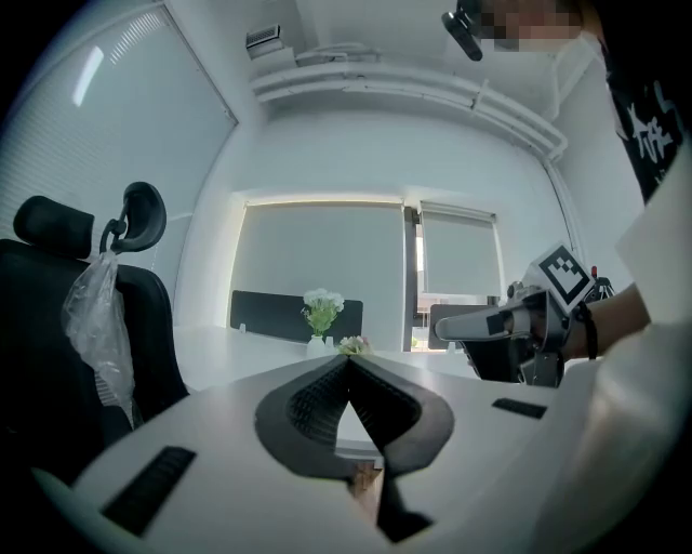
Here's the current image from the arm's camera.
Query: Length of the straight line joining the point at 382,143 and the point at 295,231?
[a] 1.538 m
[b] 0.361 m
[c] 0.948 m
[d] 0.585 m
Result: [c] 0.948 m
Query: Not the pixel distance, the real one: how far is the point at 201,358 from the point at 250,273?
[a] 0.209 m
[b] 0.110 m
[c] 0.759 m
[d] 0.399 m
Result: [c] 0.759 m
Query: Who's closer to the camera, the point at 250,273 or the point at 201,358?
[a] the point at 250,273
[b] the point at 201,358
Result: [b] the point at 201,358
